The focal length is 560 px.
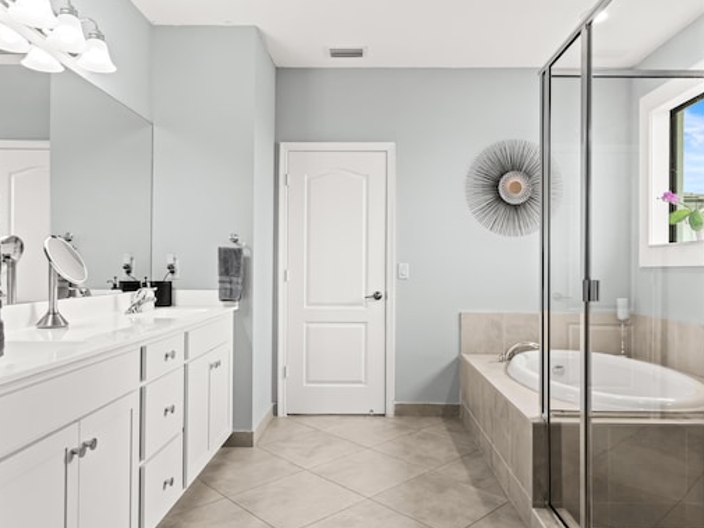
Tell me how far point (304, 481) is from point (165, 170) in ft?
6.73

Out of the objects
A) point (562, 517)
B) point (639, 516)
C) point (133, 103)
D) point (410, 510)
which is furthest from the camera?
point (133, 103)

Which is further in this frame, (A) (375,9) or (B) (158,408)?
(A) (375,9)

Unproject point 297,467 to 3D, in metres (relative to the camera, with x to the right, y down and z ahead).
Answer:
(-0.30, 1.14, 3.10)

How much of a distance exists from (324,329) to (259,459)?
3.90 feet

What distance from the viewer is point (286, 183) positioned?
419cm

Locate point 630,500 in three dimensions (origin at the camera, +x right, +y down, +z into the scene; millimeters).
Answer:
(806, 686, 1584)

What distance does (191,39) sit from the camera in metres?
3.51

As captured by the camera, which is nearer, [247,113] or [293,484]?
[293,484]

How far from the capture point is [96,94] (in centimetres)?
279

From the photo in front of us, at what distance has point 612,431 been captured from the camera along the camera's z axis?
1703 millimetres

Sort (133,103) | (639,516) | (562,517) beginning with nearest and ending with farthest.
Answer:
(639,516), (562,517), (133,103)

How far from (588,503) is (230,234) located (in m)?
2.48

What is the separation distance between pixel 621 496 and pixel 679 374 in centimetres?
52

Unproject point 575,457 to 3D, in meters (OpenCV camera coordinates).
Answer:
(0.80, 0.69, 1.96)

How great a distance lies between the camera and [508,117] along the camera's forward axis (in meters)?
4.17

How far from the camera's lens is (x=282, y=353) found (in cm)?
414

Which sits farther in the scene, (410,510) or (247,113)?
(247,113)

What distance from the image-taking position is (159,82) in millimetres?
3519

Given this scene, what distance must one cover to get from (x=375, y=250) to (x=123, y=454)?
2616 millimetres

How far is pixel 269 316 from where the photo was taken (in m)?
4.01

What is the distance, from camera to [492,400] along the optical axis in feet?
9.96

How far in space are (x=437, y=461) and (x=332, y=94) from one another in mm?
2712
